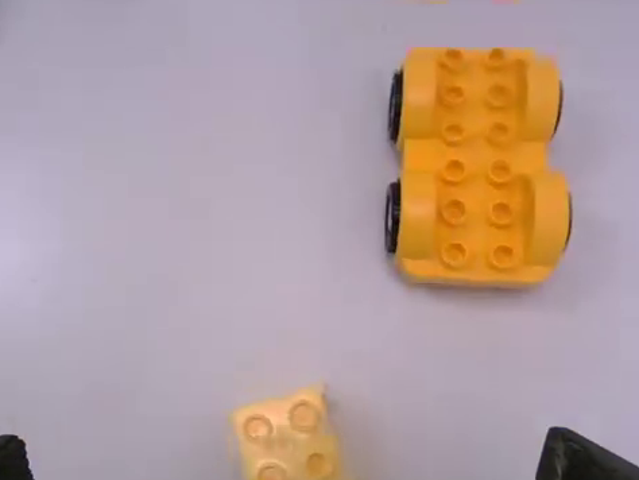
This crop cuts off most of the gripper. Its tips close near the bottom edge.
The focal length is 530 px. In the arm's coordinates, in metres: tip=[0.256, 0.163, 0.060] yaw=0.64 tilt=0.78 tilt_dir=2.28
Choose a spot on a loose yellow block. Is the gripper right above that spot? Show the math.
Loose yellow block: at (295, 465)
Spot straight below the gripper: (300, 457)
Error right in the image ≈ -0.002 m
Error up in the image ≈ -0.002 m
Image right, in the arm's axes = (cos(yaw), sin(yaw)) = (cos(0.64), sin(0.64)) = (0.802, 0.597)
Image up, in the arm's axes = (-sin(yaw), cos(yaw)) = (-0.597, 0.802)
Move = error right × image right + error up × image up = -0.002 × (0.802, 0.597) + (-0.002) × (-0.597, 0.802) = (0.000, -0.003) m
New position = tip + move = (0.256, 0.163) + (0.000, -0.003) = (0.256, 0.160) m
Length of the move = √(0.000² + (-0.003)²) = 0.003 m
Lined up (within 0.02 m)? 0.003 < 0.02, so yes
